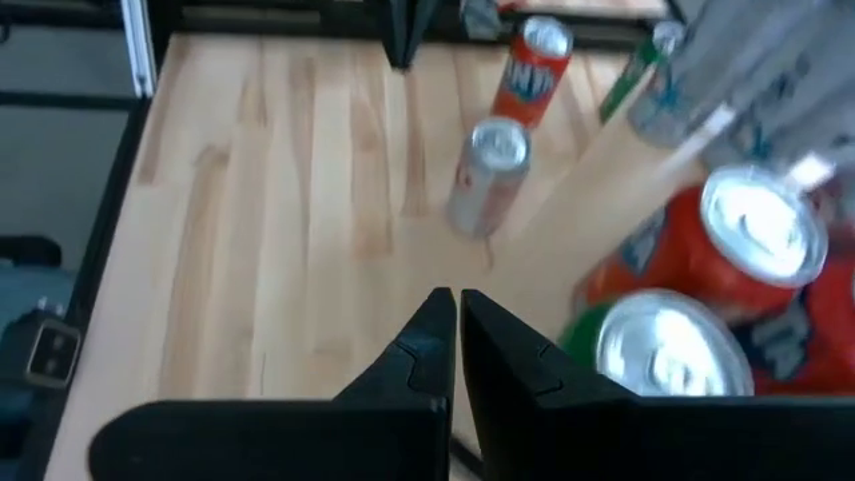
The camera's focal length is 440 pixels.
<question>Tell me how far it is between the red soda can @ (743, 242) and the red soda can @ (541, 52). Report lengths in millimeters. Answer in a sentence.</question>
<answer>They're about 334 mm apart.</answer>
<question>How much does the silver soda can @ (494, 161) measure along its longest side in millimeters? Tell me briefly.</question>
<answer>About 125 mm.</answer>
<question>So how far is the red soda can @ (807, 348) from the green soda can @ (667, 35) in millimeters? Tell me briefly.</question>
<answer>approx 420 mm</answer>
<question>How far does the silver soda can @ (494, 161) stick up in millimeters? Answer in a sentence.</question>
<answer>I'd say 122 mm.</answer>
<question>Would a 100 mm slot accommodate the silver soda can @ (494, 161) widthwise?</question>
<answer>yes</answer>
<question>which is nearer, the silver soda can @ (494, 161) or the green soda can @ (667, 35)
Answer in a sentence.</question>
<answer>That's the silver soda can.</answer>
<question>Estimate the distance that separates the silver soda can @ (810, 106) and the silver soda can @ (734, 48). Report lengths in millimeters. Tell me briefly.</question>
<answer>60 mm</answer>
